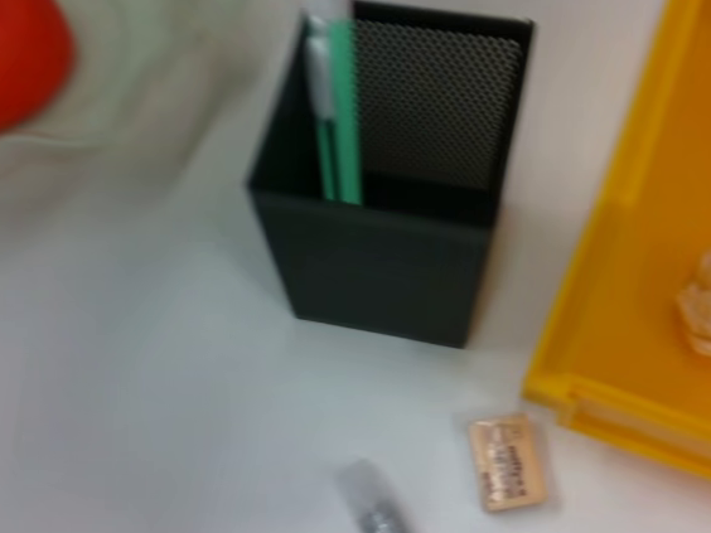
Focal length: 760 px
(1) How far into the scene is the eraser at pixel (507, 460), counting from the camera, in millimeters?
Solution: 273
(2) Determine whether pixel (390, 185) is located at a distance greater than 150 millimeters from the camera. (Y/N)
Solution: Y
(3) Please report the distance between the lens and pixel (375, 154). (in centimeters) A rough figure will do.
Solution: 31
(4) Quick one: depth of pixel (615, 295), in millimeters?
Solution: 305
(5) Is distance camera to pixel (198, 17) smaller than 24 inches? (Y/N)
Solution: Y
